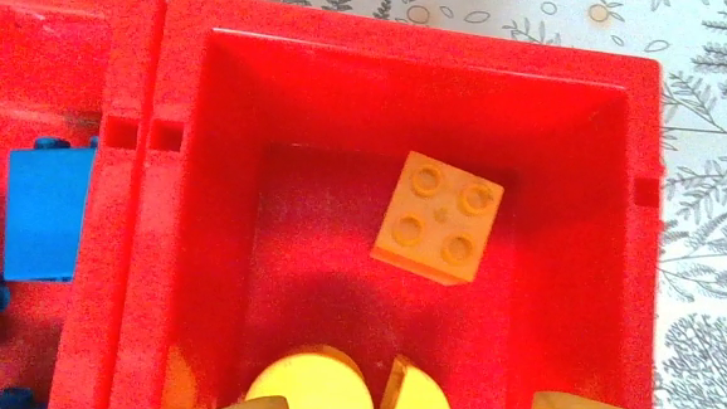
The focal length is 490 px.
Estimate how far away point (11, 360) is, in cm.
16.3
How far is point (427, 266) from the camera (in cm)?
14.8
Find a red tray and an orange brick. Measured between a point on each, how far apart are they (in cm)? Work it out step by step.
Red tray: pixel (292, 111), depth ≈ 15.1 cm
Orange brick: pixel (443, 209), depth ≈ 14.9 cm
Difference in the image plane ≈ 5.5 cm
Depth difference = 15.1 − 14.9 = 0.2 cm
Straight-line distance = √(difference in the image plane² + depth difference²) = √(5.5² + 0.2²) = 5.5 cm
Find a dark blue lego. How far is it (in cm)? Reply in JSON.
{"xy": [48, 175], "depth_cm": 14.3}
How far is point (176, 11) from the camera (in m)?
0.109
